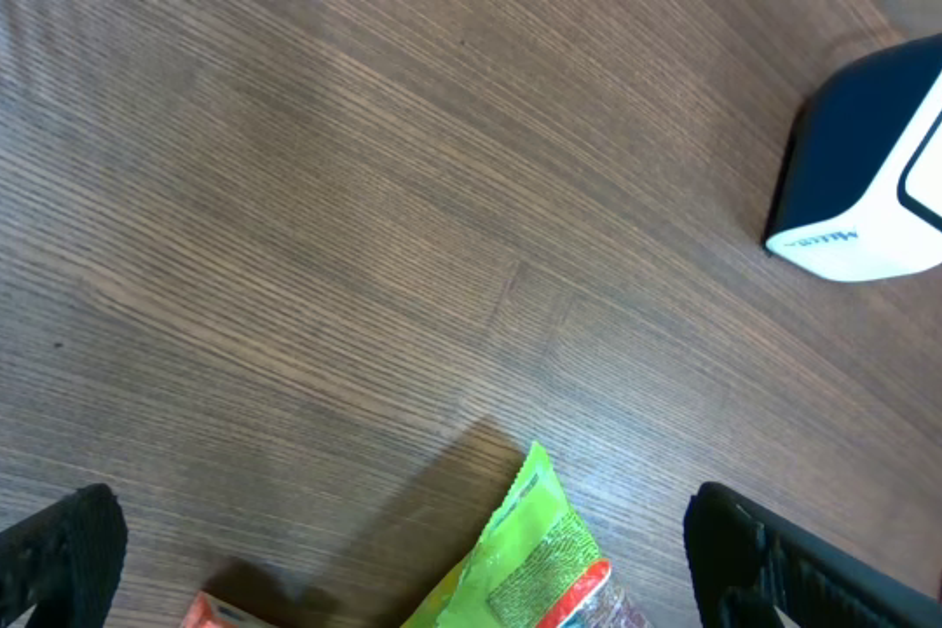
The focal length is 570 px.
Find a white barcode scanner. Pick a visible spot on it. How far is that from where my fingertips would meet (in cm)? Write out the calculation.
Where the fingertips would meet: pixel (402, 516), depth: about 9.5 cm
White barcode scanner: pixel (866, 224), depth: about 29.4 cm
Ahead = object depth - fingertip depth = 29.4 - 9.5 = 19.9 cm
Right of the fingertips: about 24.1 cm
Down from the fingertips: about -8.2 cm
Distance = sqrt(ahead^2 + right^2 + down^2) = sqrt(19.9^2 + 24.1^2 + (-8.2)^2) = 32.3 cm
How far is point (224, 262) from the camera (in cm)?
22.4
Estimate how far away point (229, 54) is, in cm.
22.2
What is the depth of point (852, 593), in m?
0.061
